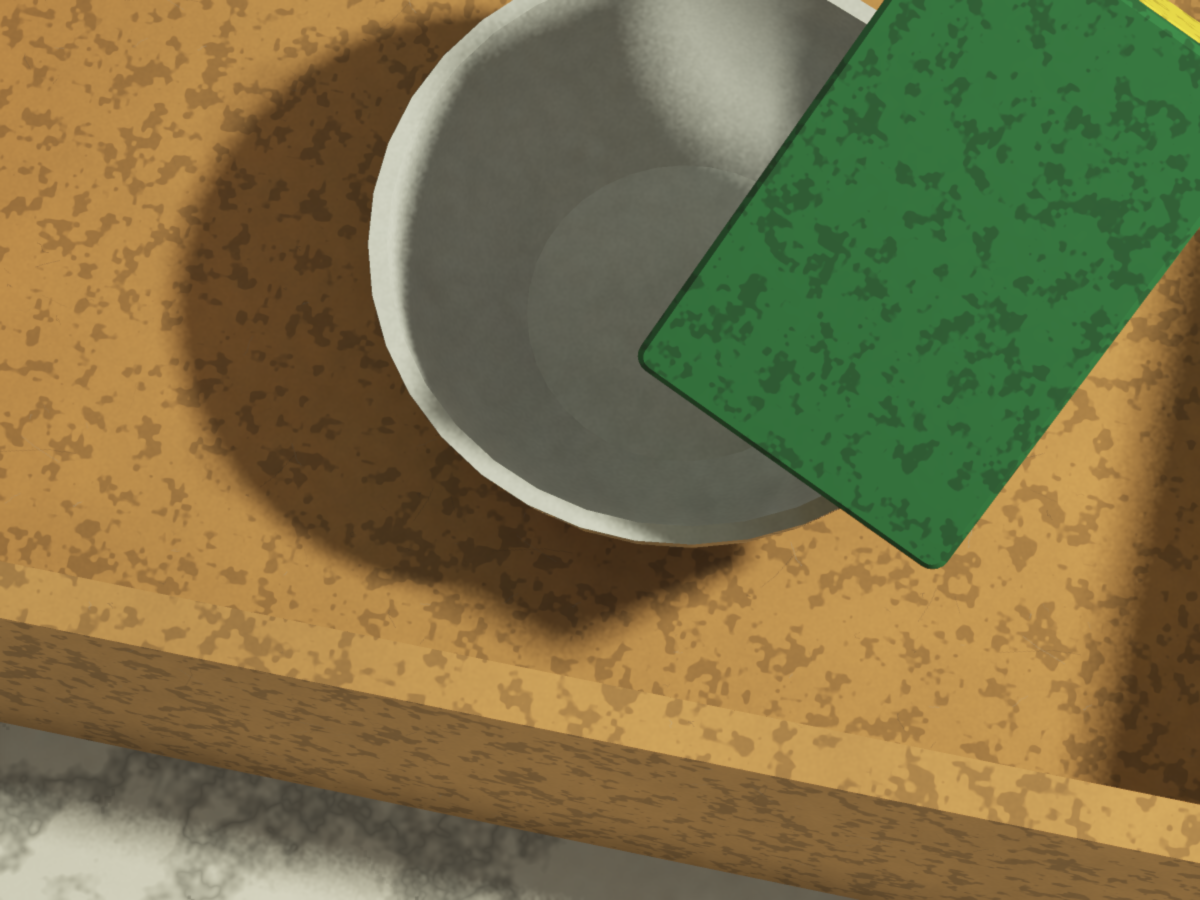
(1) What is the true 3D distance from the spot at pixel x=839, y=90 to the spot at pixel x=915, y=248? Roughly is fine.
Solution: 26 millimetres.
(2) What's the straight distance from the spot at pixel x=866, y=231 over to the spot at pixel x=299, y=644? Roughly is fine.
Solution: 102 millimetres.
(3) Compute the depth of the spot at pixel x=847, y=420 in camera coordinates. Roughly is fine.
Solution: 506 millimetres.
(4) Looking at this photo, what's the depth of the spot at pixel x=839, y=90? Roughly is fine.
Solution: 495 millimetres.
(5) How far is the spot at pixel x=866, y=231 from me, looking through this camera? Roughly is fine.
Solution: 499 millimetres.
